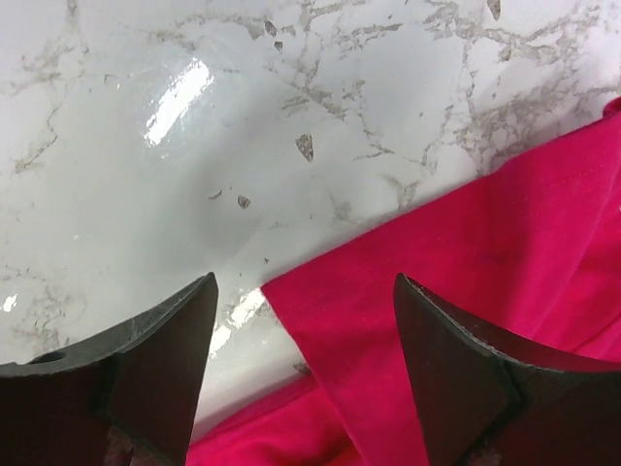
**The gripper must shift which way to line up with the cloth at column 520, row 247, left or right?**
right

**Range to the cloth at column 520, row 247? A rough figure will do.**
6 inches

